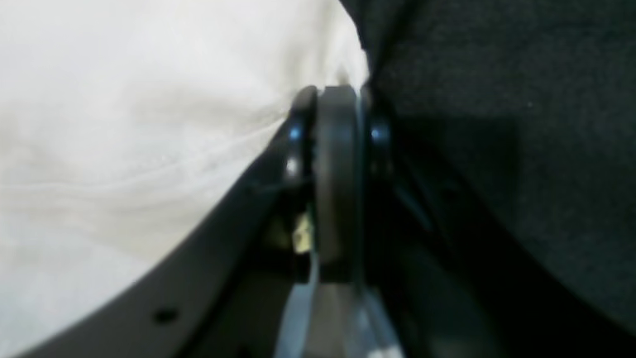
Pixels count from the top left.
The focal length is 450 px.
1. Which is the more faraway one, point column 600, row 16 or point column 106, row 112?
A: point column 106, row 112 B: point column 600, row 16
A
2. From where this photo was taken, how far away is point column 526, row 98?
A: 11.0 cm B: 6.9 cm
A
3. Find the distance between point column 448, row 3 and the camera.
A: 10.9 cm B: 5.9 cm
A
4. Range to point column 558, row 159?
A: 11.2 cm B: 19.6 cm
A
